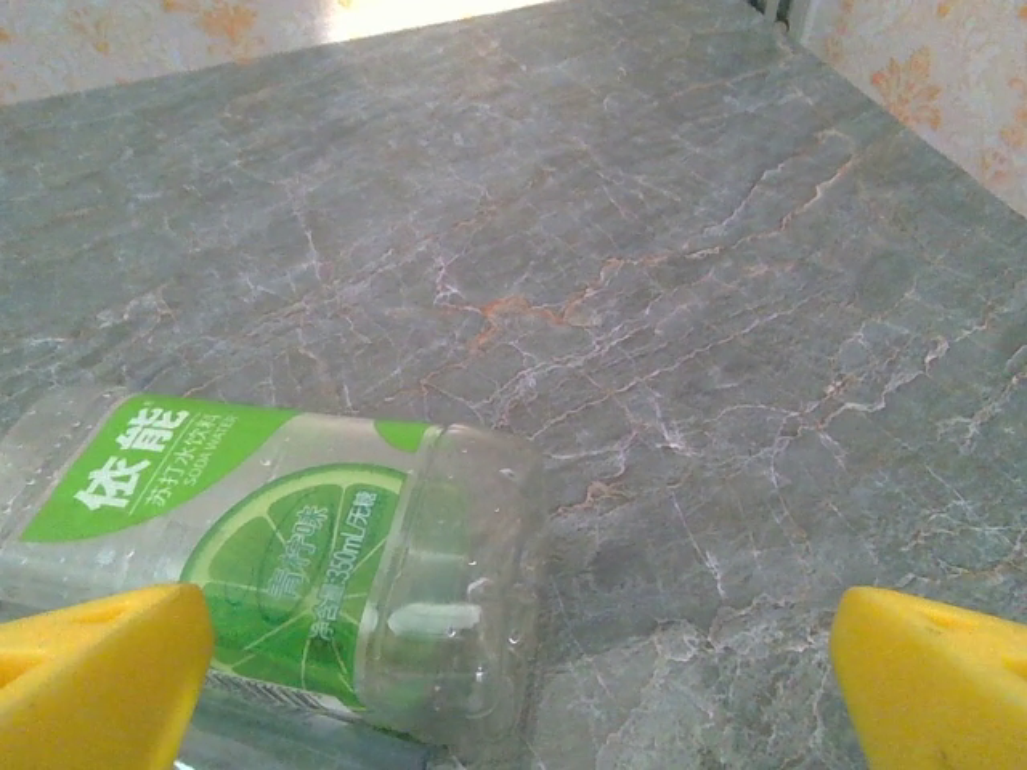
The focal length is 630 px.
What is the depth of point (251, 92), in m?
0.352
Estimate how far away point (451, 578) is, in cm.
11.1
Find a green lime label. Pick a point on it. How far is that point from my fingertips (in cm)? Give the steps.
Where the fingertips would meet: pixel (522, 615), depth ≈ 9.3 cm
Green lime label: pixel (283, 568), depth ≈ 11.2 cm
Ahead = object depth - fingertip depth = 11.2 - 9.3 = 1.9 cm
Right of the fingertips ≈ -4.3 cm
Down from the fingertips ≈ -0.1 cm
Total distance = √(ahead² + right² + down²) = √(1.9² + (-4.3)² + (-0.1)²) = 4.7 cm
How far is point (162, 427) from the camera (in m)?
0.134
